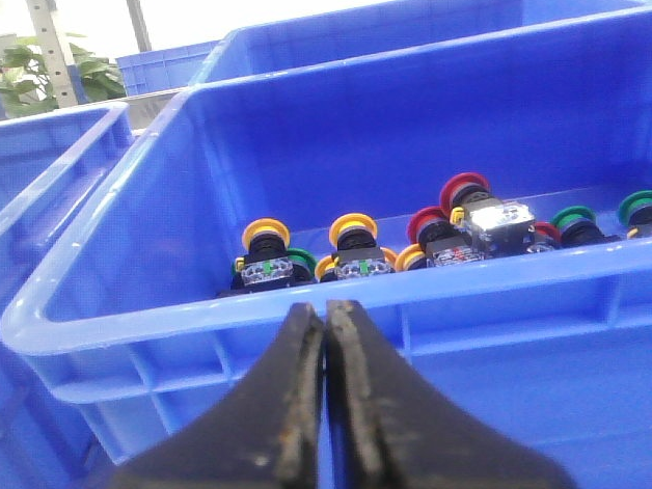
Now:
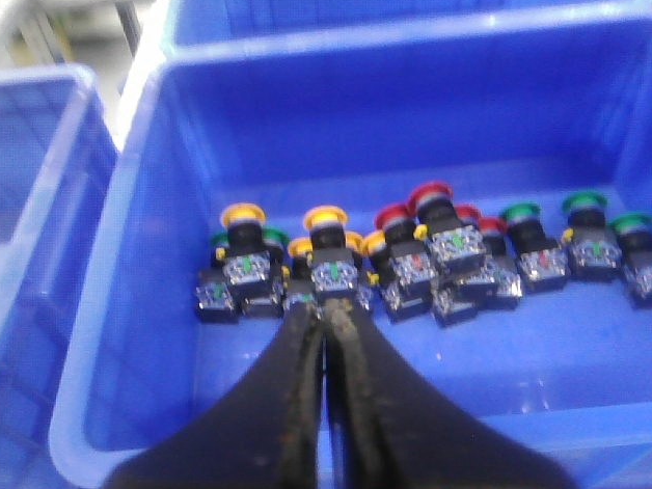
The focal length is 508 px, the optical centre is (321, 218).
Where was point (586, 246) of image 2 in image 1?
out of view
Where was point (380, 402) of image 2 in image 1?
on the gripper
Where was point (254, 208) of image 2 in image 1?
[278, 223]
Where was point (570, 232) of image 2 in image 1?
[634, 231]
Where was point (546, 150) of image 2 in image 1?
[589, 173]
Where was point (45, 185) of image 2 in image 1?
[61, 161]
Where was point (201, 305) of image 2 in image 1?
hidden
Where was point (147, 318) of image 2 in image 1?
[148, 282]
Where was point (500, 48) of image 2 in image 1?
[518, 55]
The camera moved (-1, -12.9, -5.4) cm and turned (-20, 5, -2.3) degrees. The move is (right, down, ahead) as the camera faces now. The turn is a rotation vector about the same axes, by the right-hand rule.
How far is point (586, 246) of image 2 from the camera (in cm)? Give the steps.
In image 1: out of view, so can't triangulate
Estimated depth ≈ 42.1 cm
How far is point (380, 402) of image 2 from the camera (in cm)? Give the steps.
In image 1: it moves with the camera, so can't triangulate
Estimated depth ≈ 7.7 cm
